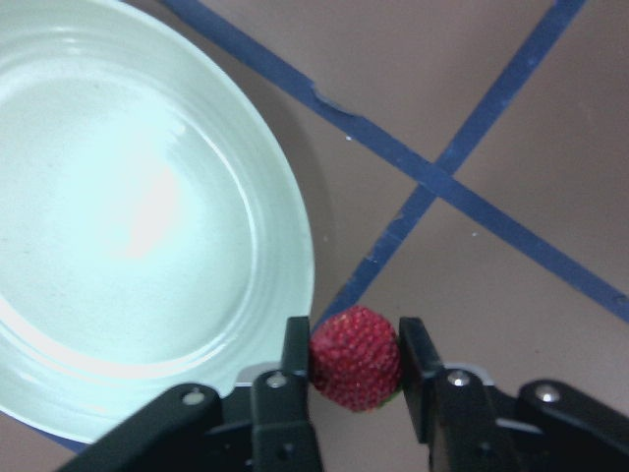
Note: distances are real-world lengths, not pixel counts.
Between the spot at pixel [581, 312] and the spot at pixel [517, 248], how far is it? 4.4cm
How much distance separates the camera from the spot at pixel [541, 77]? 17.8cm
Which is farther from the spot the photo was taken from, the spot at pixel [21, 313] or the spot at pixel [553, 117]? The spot at pixel [21, 313]
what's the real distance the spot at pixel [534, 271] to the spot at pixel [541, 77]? 8.2cm
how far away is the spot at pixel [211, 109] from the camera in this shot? 17.6cm
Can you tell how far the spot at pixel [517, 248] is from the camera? 20.1cm
